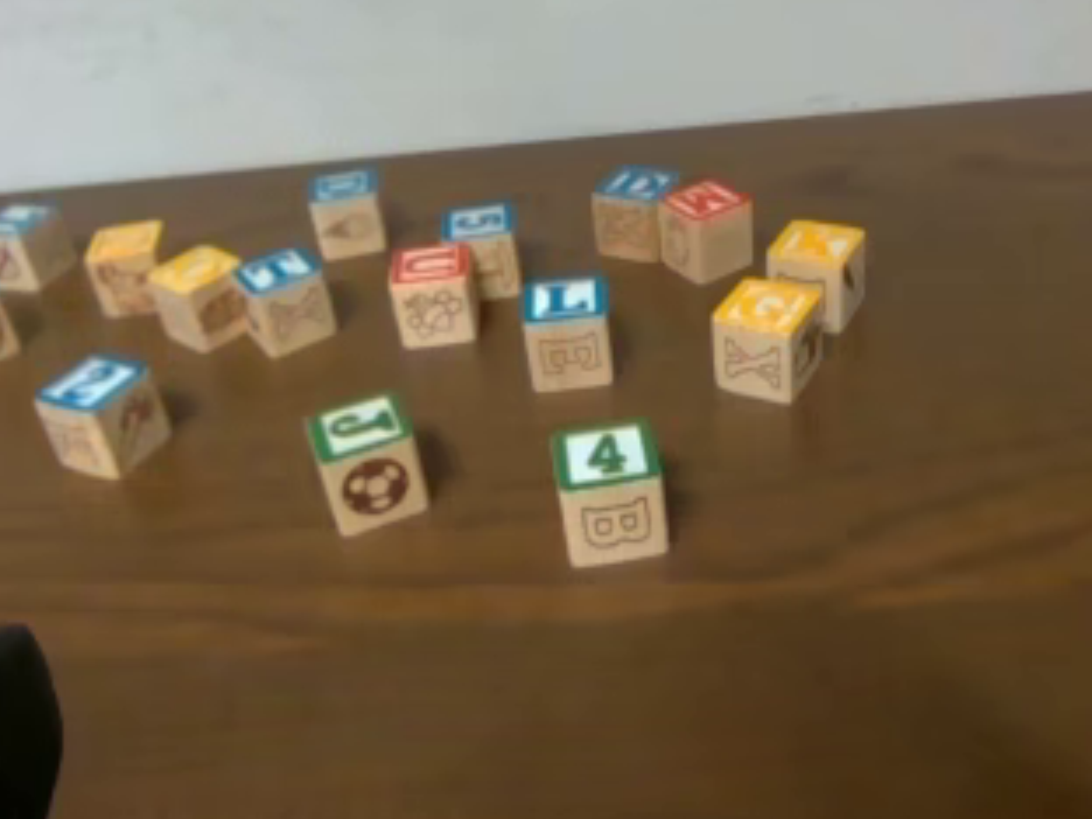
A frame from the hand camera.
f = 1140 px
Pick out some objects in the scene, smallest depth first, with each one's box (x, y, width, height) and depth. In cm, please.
- wooden alphabet block: [550, 420, 118, 147], 32.7 cm
- wooden alphabet block: [308, 396, 122, 140], 35.6 cm
- wooden alphabet block: [714, 276, 108, 126], 38.7 cm
- wooden alphabet block: [35, 357, 137, 123], 39.1 cm
- wooden alphabet block: [522, 276, 90, 116], 40.8 cm
- wooden alphabet block: [392, 245, 88, 105], 44.3 cm
- wooden alphabet block: [234, 248, 102, 109], 45.1 cm
- wooden alphabet block: [147, 245, 101, 109], 45.7 cm
- wooden alphabet block: [658, 182, 94, 102], 45.9 cm
- wooden alphabet block: [444, 200, 78, 98], 46.8 cm
- wooden alphabet block: [592, 164, 87, 98], 48.4 cm
- wooden alphabet block: [84, 220, 80, 98], 48.5 cm
- wooden alphabet block: [308, 168, 77, 94], 51.5 cm

